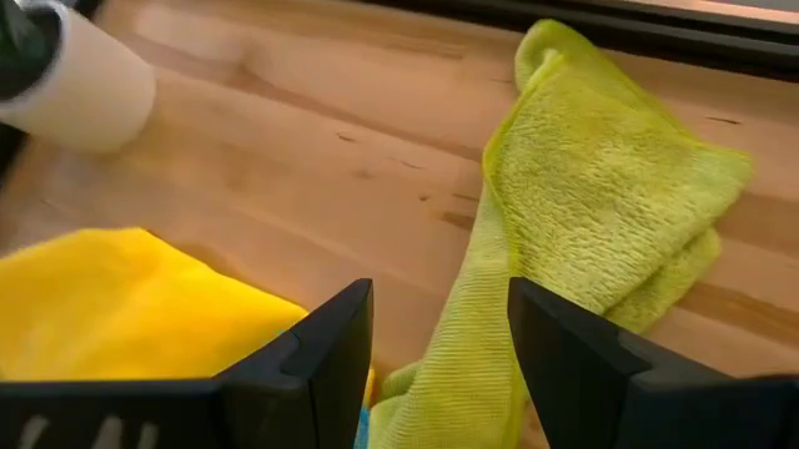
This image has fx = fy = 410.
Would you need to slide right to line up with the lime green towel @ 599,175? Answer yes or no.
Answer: Yes
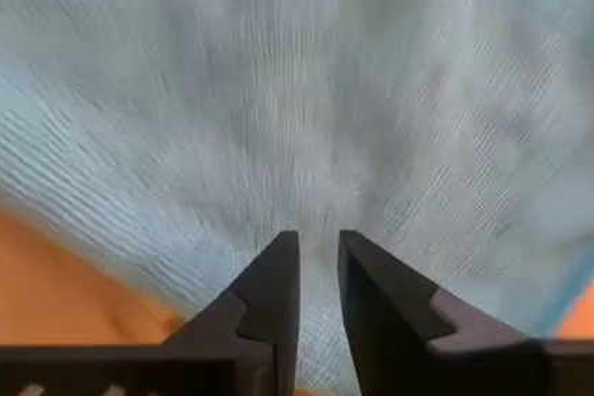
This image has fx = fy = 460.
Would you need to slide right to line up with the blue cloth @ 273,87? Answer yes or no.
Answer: No
